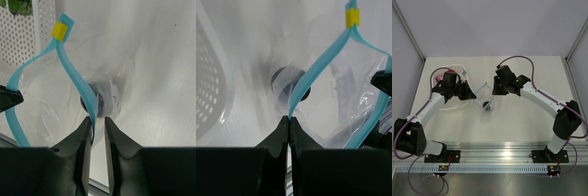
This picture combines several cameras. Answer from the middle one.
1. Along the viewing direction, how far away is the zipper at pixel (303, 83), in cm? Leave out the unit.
14.2
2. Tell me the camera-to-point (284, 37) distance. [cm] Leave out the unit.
29.8
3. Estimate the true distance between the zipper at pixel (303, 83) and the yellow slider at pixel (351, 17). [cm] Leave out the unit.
7.2
